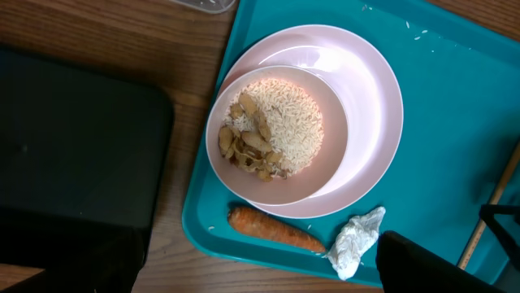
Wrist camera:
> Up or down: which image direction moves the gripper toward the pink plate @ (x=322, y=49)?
Up.
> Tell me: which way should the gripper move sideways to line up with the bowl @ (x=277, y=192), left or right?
Right.
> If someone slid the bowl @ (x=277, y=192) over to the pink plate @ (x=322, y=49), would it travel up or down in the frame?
Up.
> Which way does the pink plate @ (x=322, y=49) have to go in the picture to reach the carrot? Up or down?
Down.
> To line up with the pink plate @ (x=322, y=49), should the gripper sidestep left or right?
Right.
